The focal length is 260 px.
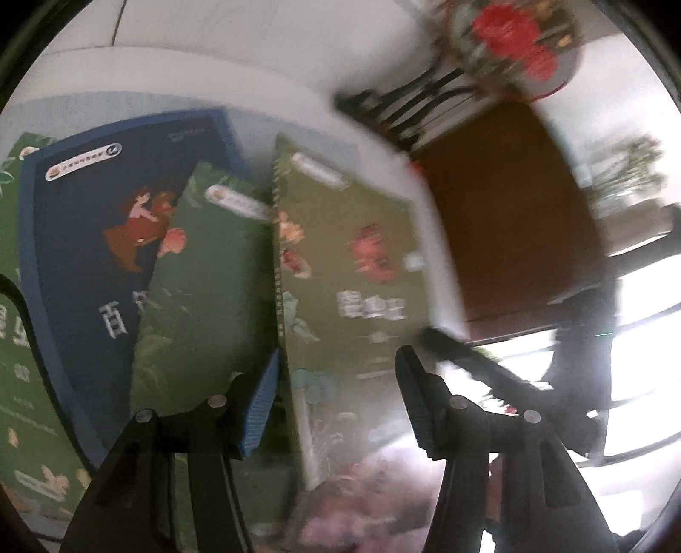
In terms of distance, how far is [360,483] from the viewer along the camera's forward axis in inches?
5.33

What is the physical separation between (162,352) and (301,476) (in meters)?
0.092

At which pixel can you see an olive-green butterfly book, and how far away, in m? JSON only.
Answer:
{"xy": [353, 272], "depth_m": 0.178}

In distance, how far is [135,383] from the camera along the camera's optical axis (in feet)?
0.276

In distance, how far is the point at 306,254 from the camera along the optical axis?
0.505ft

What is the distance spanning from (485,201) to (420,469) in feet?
1.171

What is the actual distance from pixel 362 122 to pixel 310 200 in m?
0.214

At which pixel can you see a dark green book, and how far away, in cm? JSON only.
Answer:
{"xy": [204, 272], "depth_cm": 12.1}

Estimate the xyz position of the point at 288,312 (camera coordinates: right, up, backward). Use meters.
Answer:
(-0.025, -0.015, -0.133)

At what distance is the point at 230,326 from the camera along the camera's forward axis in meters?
0.123

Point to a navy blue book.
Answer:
(89, 230)

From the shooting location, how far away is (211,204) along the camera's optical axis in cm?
13.2

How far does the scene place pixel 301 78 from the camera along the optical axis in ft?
0.822

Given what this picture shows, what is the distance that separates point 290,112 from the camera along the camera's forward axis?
225 millimetres

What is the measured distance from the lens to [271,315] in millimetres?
140

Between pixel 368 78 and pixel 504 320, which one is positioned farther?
pixel 504 320

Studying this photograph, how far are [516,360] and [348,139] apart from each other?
160.5cm

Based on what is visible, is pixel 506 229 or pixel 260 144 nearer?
pixel 260 144

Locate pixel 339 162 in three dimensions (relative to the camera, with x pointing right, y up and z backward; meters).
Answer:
(0.002, 0.122, -0.245)

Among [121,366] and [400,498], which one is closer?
[121,366]
